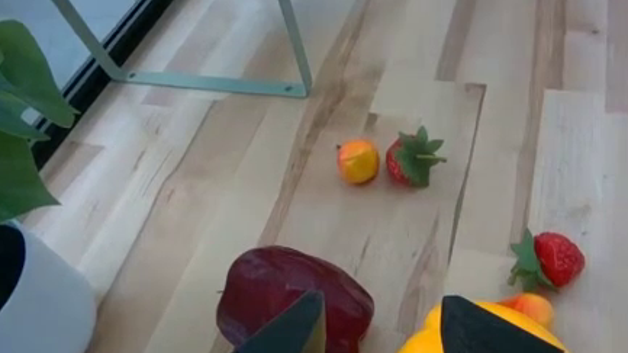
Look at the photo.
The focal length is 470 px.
[request] how far do I still have to push forward to be even with the orange fruit at pixel (357, 160)
Use millimeters.
[reply] Approximately 226 millimetres
[request] Verify: TCP axis passes within 30 millimetres of the orange fruit at pixel (357, 160).
[reply] Yes
